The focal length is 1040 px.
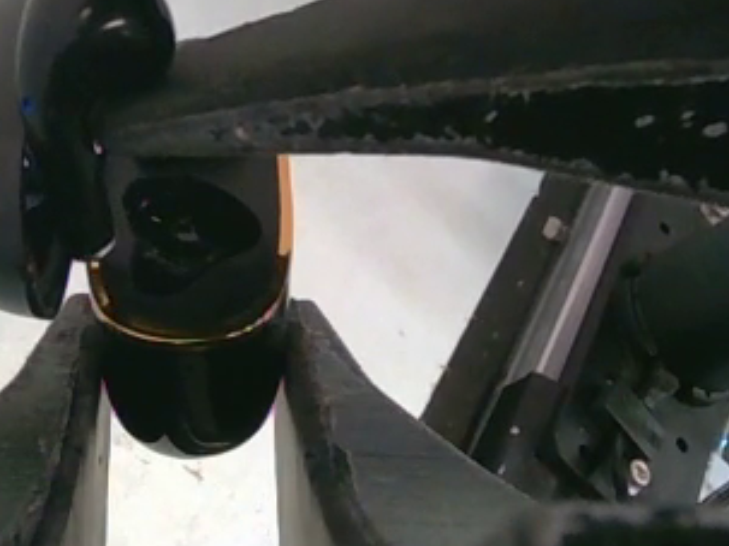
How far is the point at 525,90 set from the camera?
0.080 m

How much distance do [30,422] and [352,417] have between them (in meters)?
0.031

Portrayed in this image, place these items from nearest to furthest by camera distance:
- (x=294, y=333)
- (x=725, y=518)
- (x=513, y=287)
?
(x=725, y=518)
(x=294, y=333)
(x=513, y=287)

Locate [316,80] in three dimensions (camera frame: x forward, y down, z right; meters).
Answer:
(0.087, -0.016, -0.004)

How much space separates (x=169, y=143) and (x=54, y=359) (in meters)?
0.033

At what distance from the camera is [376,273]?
0.398 m

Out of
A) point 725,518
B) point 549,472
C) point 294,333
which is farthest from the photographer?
point 549,472

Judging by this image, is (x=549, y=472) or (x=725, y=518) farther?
(x=549, y=472)

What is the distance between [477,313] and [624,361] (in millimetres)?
62

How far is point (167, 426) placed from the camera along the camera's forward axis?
117 millimetres

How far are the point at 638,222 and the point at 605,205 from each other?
19mm

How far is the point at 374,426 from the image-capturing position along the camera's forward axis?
3.93 inches

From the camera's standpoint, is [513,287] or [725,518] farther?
[513,287]

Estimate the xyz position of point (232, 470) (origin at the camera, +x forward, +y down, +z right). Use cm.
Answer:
(32.7, 6.1, -4.3)

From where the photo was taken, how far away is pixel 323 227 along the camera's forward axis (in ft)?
1.288

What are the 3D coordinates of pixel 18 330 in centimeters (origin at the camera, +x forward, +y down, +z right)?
(30.2, 1.7, -10.4)

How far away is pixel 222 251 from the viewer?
0.111 m

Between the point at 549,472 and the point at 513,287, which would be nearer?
the point at 549,472

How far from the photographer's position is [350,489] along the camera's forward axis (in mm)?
84

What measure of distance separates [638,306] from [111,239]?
1.208 ft

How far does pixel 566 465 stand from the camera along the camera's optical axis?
1.317 feet

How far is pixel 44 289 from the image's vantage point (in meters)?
0.102
